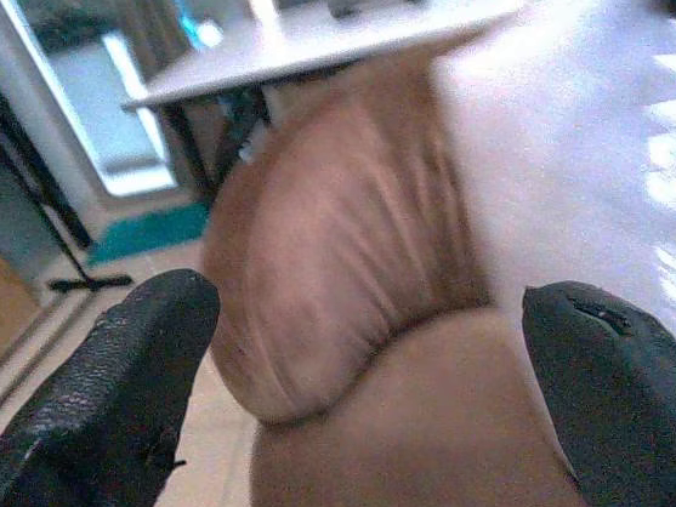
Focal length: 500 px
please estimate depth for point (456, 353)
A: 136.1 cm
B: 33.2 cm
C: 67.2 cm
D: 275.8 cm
C
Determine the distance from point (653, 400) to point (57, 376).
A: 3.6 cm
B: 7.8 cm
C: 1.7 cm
B
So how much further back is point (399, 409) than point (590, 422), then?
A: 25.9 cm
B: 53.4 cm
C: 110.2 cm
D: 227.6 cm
B
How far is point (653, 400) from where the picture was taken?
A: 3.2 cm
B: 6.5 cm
B
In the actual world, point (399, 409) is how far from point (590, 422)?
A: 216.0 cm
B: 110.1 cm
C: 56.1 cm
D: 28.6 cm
C
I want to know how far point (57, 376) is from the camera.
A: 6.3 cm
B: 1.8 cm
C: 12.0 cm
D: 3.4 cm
A
